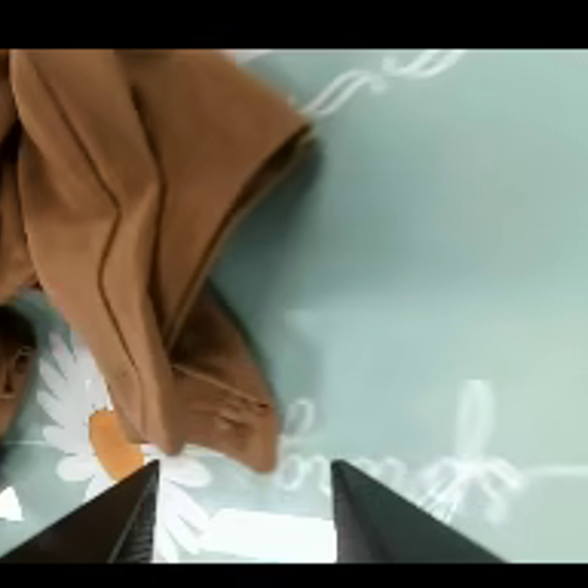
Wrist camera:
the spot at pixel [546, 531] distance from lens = 21 centimetres
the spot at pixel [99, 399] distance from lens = 33 centimetres
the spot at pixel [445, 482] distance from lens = 23 centimetres
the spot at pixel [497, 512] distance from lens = 22 centimetres
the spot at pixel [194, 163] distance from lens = 23 centimetres
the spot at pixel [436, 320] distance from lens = 22 centimetres
